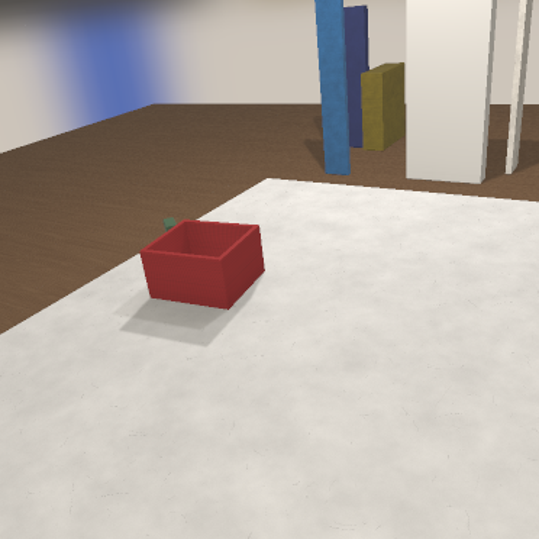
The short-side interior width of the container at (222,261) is 10.8 cm.
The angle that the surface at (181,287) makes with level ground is 90 degrees.
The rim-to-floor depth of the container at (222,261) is 7.2 cm.
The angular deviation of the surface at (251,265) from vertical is 0 degrees.
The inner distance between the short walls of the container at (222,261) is 12.3 cm.
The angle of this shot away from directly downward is 63 degrees.
